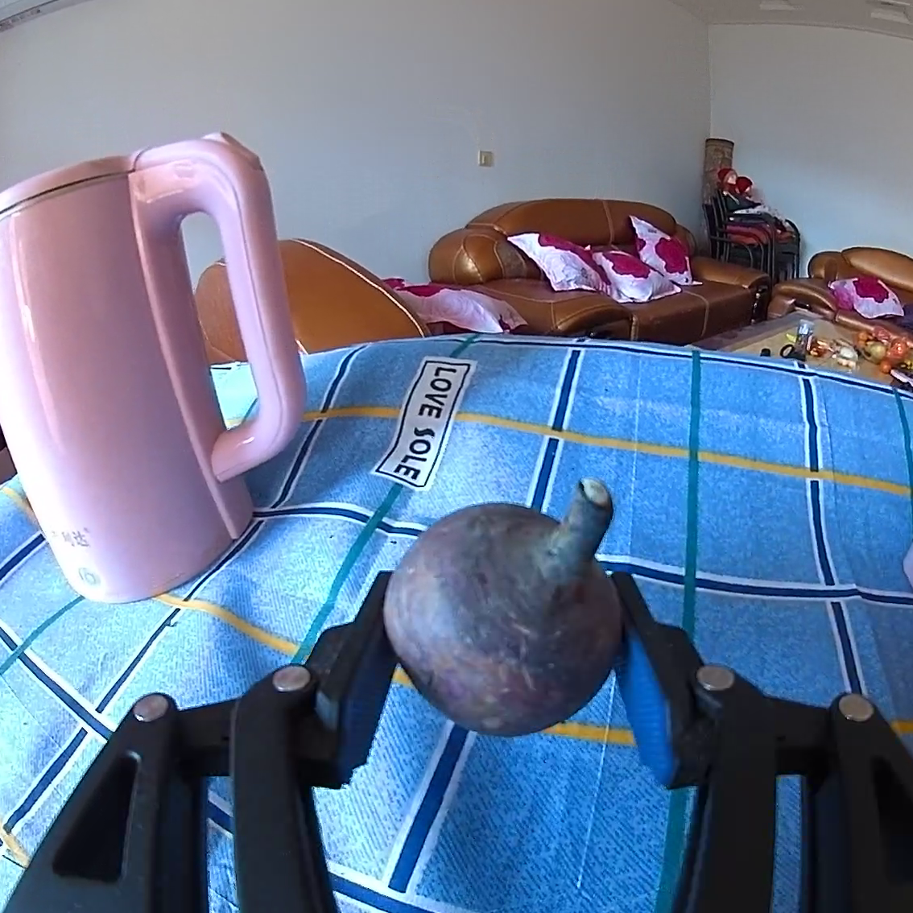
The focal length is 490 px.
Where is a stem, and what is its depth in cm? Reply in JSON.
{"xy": [579, 530], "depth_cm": 8.0}
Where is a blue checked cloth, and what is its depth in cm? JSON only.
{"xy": [679, 473], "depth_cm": 25.8}
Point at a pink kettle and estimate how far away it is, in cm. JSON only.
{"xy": [115, 392], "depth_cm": 16.9}
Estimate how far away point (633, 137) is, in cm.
289.1
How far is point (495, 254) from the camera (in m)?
2.183
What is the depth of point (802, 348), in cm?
148.4
